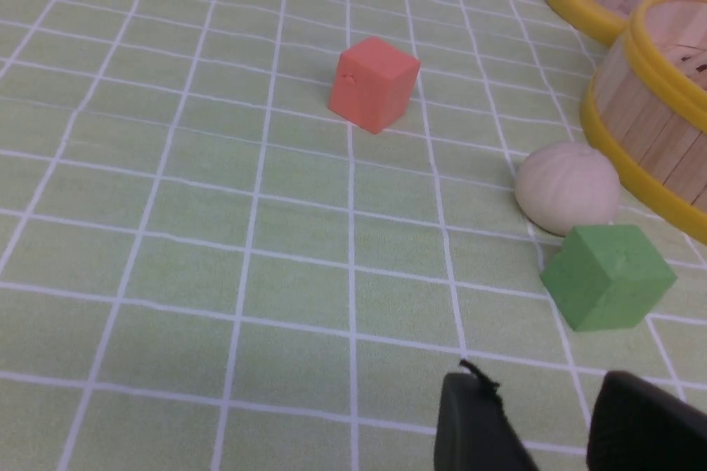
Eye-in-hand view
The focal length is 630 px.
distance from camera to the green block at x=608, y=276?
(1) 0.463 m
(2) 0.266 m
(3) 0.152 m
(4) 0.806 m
2
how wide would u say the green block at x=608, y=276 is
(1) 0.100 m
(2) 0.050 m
2
